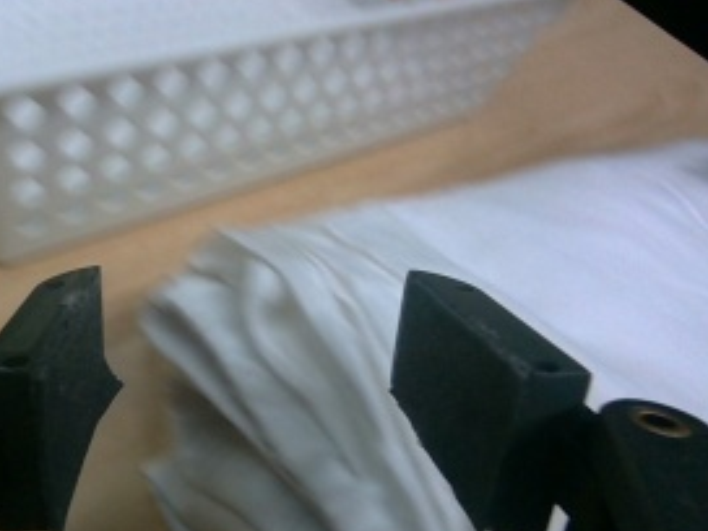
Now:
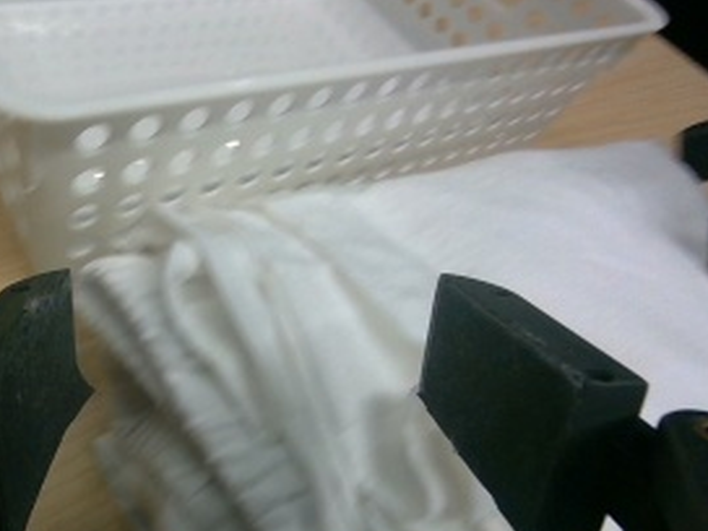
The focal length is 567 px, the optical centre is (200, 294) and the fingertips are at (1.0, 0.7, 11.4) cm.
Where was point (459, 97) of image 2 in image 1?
[405, 58]
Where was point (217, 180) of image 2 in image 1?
[162, 152]
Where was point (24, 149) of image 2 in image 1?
out of view
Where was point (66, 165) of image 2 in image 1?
out of view
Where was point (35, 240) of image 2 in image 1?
out of view
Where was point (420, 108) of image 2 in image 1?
[365, 70]
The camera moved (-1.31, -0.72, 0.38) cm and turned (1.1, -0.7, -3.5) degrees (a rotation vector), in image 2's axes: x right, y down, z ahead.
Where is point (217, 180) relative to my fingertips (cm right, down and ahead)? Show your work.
Same point in image 1: (162, 152)
Lens distortion: small
With the camera's turn undone = (162, 152) rotated by (-1.1, 0.7, 3.5) degrees = (177, 162)
Parallax in x = 177 - 217 = -40 px
Pixels from centre = 177 - 200 = -23 px
Depth = (focal length * move right - pixels from centre * move ahead) / parallax = (567 * (-1.31) - (-23) * 0.38) / (-40) = (-742.77 - (-8.74)) / (-40) = -734.03 / (-40) = 18.4 cm
Right of the camera = (x - centre x) * depth / focal length = (217 - 200) * 18.4 / 567 = 0.6 cm
Down from the camera = (y - centre y) * depth / focal length = (180 - 294) * 18.4 / 567 = -3.7 cm
Offset = (right, down, depth) - fingertips = (0.6, -3.7, 18.4) - (1.0, 0.7, 11.4) = (-0.4, -4.4, 7.0) cm
Would the fingertips close on that exact spot? no
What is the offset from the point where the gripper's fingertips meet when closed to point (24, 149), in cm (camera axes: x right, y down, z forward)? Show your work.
Same point in image 1: out of view, so can't triangulate
Estimated depth ≈ 13.8 cm
Right of the camera = (x - centre x) * depth / focal length = (24 - 200) * 13.8 / 567 = -4.3 cm
Down from the camera = (y - centre y) * depth / focal length = (149 - 294) * 13.8 / 567 = -3.5 cm
Offset = (right, down, depth) - fingertips = (-4.3, -3.5, 13.8) - (1.0, 0.7, 11.4) = (-5.3, -4.2, 2.4) cm
Would the fingertips close on that exact spot? no
